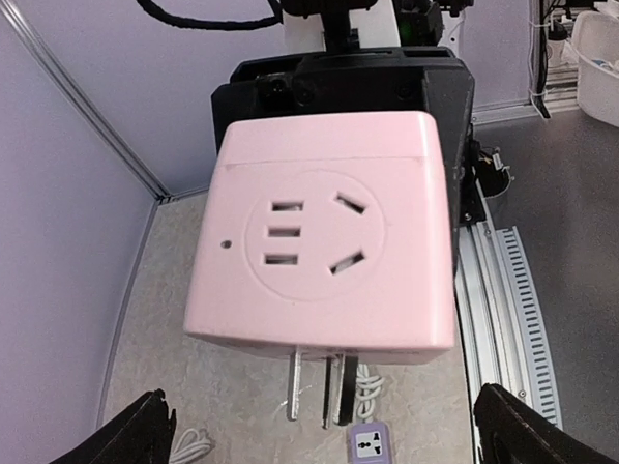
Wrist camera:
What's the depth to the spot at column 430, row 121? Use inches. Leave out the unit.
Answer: 3.4
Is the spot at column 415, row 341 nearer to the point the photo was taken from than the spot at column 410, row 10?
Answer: yes
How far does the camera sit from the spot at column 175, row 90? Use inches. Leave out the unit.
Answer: 29.6
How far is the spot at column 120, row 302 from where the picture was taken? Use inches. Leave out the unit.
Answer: 31.5
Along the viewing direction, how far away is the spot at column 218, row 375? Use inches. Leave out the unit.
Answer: 23.7
